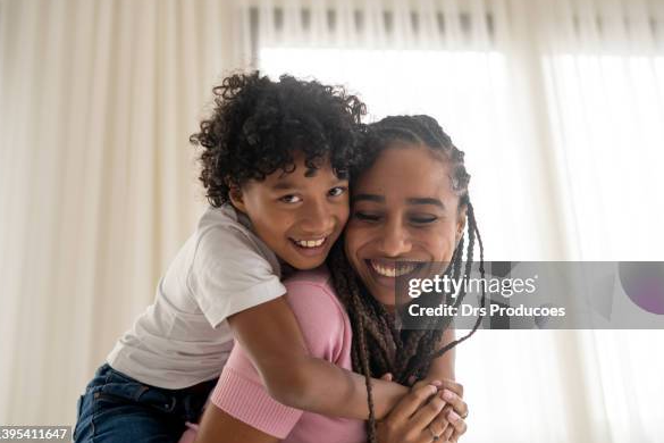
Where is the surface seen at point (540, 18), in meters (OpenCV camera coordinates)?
(1.00, -0.97, 2.50)

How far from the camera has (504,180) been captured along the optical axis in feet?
7.61

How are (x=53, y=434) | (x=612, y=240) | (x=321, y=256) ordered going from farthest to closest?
1. (x=612, y=240)
2. (x=53, y=434)
3. (x=321, y=256)

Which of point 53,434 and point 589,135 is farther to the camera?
point 589,135

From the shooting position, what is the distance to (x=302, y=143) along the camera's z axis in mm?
852

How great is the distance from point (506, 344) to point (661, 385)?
2.37 ft

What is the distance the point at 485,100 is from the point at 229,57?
115 centimetres

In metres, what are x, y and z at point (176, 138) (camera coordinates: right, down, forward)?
(-0.64, -0.34, 2.14)

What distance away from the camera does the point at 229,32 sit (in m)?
2.30

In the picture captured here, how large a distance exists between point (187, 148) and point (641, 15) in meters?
2.27

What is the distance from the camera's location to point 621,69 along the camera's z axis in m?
2.51

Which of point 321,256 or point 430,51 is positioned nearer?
point 321,256

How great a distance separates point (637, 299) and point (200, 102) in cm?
172

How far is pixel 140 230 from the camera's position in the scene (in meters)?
2.05

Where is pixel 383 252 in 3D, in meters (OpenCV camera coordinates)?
(0.07, 0.04, 0.72)

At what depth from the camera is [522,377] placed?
216 cm

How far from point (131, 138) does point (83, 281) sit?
0.60 m

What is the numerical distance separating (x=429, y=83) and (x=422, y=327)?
1749mm

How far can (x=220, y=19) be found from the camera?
90.1 inches

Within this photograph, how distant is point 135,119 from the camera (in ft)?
7.06

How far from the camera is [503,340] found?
2188 millimetres

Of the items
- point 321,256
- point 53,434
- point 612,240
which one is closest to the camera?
point 321,256
